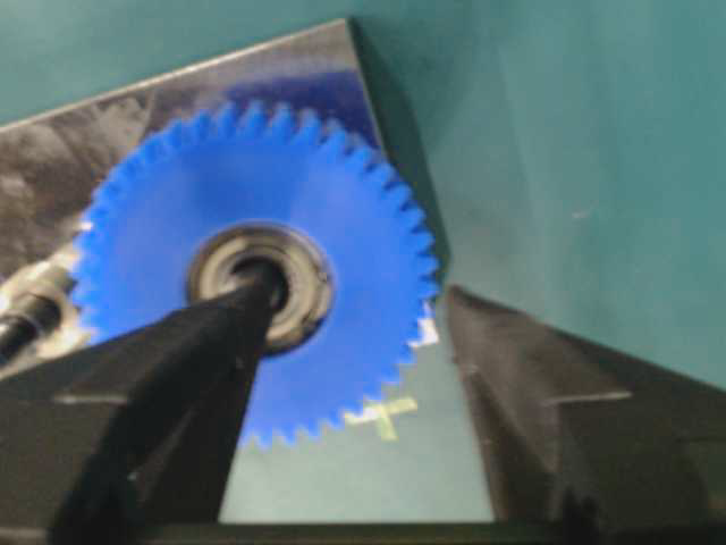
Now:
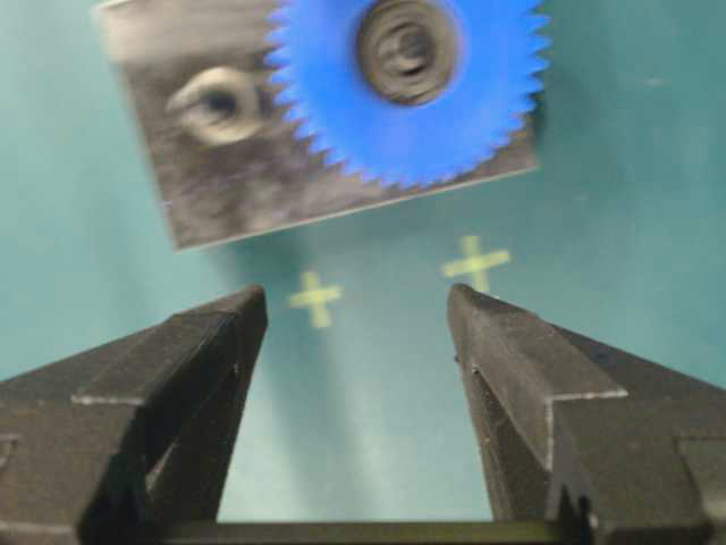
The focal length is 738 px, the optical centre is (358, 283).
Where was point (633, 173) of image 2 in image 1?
[553, 314]
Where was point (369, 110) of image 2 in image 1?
hidden
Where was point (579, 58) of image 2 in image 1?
[484, 191]
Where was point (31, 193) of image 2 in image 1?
out of view
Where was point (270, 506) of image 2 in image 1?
out of view
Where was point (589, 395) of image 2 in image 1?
on the gripper
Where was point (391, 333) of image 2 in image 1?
[291, 480]
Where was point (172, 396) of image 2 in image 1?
on the gripper
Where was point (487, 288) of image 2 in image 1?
[393, 435]
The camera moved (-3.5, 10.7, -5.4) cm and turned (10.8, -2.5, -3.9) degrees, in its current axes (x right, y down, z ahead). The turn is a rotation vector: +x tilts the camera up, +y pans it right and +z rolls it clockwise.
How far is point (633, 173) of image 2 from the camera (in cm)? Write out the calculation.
In image 1: (553, 314)
Lens distortion: small
Without the rotation = (553, 314) rotated by (-10.8, 2.5, 3.9) degrees = (586, 472)
Disparity in y = 472 - 173 = 299 px
Pixels from centre = 472 - 283 = 189 px
Depth = (focal length * move down - pixels from centre * move ahead) / disparity = (738 * 10.7 - 189 * (-5.4)) / 299 = (7896.6 - (-1020.6)) / 299 = 8917.2 / 299 = 29.8 cm
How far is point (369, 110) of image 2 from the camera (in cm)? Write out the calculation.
In image 1: hidden, so can't triangulate
Estimated depth: about 23.4 cm
